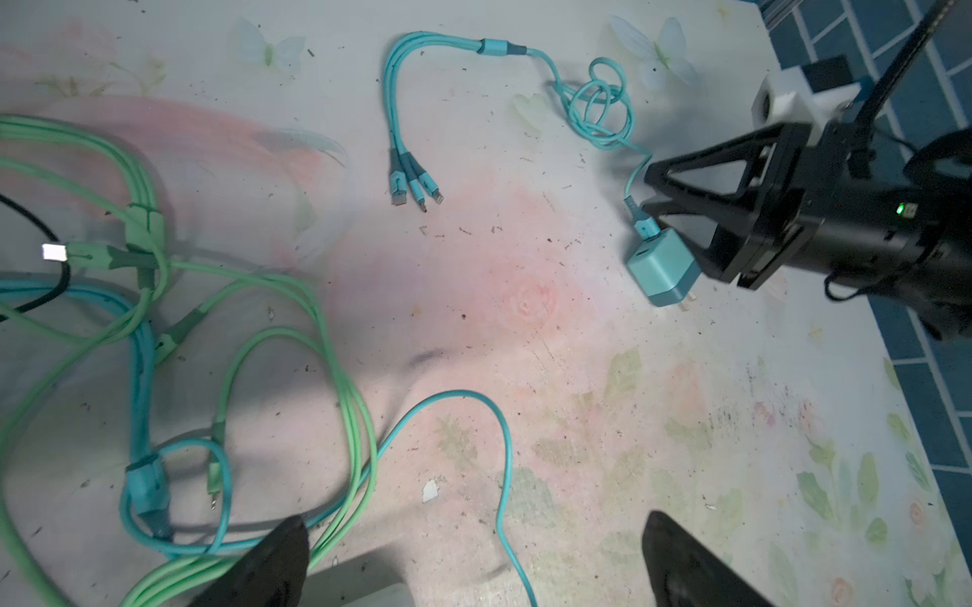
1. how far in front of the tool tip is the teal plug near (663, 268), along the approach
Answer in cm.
Roughly 19.3cm ahead of the tips.
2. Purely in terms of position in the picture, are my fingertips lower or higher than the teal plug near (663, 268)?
The fingertips are lower in the picture.
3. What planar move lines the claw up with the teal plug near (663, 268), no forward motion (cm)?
Roughly 15.1cm right and 1.0cm up.
